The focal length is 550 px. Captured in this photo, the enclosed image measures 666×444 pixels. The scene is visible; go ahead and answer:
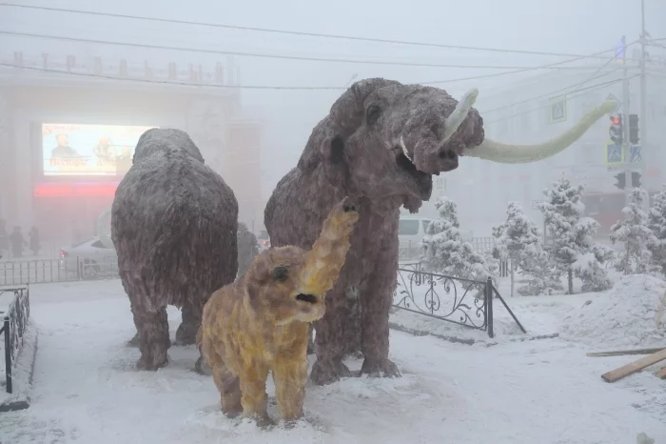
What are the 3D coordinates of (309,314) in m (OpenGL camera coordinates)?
(-0.10, -0.41, -2.41)

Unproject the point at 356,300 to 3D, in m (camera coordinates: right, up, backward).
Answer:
(0.16, -0.54, -3.78)

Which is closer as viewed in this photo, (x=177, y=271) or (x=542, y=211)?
(x=177, y=271)

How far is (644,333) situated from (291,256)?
375 centimetres

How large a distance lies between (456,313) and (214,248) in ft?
10.7

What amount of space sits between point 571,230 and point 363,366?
19.8ft

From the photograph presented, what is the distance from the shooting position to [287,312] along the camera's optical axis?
8.11 feet

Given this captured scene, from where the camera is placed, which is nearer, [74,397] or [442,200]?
[74,397]

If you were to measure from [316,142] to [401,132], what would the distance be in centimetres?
72

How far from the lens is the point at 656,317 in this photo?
4840 mm

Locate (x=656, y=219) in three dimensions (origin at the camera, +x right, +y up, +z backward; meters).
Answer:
(5.18, 0.04, -8.77)

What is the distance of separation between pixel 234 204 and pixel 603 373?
2919 millimetres

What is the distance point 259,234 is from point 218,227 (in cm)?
954

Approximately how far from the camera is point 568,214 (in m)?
8.59

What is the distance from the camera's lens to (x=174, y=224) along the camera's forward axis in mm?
3564

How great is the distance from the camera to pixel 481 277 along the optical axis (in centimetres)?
776

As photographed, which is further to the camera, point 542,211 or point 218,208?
point 542,211

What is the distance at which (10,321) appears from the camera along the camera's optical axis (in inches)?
158

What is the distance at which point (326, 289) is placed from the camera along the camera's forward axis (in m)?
2.41

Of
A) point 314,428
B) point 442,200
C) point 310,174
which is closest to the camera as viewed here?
point 314,428

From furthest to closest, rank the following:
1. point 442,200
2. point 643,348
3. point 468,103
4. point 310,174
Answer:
point 442,200, point 643,348, point 310,174, point 468,103

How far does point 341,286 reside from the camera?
11.0 feet

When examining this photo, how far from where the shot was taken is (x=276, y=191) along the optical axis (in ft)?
13.0
